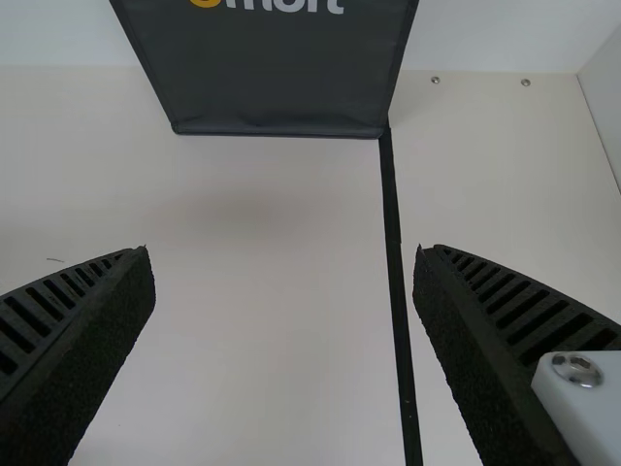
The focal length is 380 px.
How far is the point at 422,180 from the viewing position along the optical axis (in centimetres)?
50.8

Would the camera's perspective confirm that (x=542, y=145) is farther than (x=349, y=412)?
Yes

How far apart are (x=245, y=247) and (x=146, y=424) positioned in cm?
21.3

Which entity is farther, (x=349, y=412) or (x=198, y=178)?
(x=198, y=178)

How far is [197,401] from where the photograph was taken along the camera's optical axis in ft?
1.28

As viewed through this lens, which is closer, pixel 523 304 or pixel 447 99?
pixel 523 304

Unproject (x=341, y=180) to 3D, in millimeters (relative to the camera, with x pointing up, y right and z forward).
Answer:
(69, 39, 506)

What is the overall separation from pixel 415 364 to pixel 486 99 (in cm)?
40.7

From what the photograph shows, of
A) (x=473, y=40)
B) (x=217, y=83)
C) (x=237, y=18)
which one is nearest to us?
(x=237, y=18)

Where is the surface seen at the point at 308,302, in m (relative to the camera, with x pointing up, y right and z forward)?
(-0.080, -0.004, 0.437)

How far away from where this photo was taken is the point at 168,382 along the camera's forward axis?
399 millimetres

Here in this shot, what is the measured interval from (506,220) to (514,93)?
0.22 meters

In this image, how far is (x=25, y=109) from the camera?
1.798 feet

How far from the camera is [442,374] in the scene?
407 mm

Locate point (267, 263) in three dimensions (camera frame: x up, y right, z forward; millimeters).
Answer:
(-37, -52, 456)

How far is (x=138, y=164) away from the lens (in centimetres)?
51.1

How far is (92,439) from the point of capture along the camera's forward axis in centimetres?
37.6

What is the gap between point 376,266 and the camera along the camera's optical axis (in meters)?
0.46

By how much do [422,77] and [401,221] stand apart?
256 mm

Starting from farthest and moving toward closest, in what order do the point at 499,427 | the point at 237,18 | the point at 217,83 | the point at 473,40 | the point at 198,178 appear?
the point at 473,40
the point at 198,178
the point at 217,83
the point at 237,18
the point at 499,427

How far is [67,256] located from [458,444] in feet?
1.59

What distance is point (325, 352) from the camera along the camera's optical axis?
41.4cm

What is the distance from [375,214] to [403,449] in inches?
10.40
